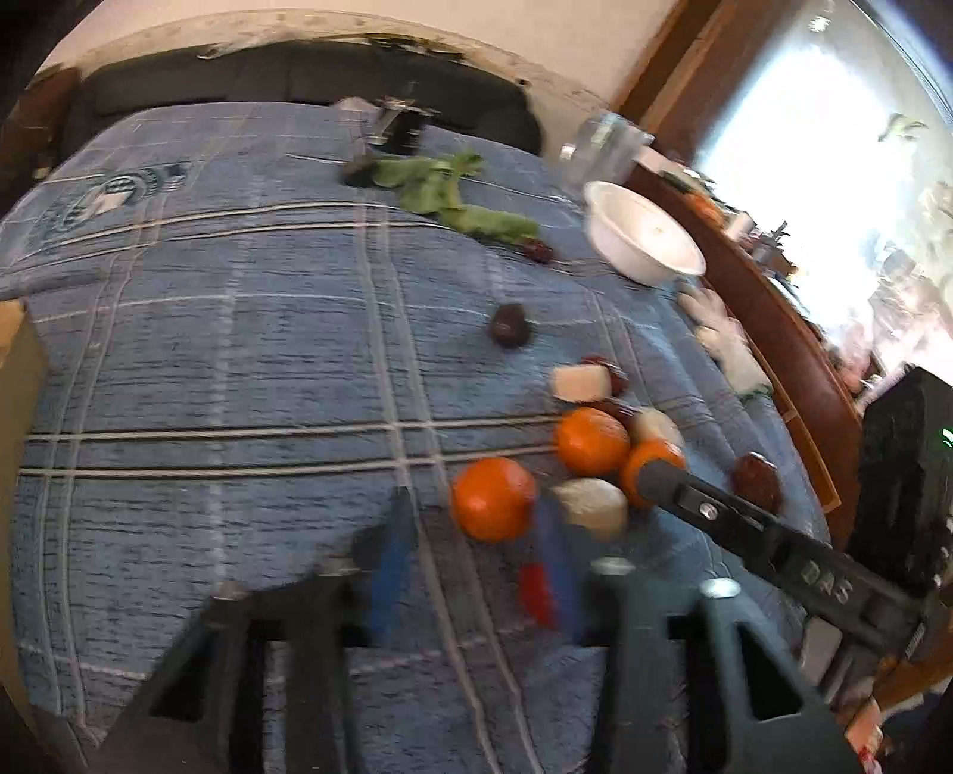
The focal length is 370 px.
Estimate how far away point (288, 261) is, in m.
0.170
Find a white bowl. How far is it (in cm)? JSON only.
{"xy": [650, 259], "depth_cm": 29.6}
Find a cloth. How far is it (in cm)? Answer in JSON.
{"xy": [269, 348], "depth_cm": 13.9}
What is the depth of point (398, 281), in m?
0.193
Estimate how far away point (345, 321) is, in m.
0.163
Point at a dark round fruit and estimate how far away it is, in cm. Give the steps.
Location: (511, 328)
Edges: (509, 303), (509, 348)
Size in the image = 348 − 303 = 45 px
True size ≈ 2.4 cm
Depth = focal length × true size / size in the image = 370 × 2.4 / 45 = 19.7 cm
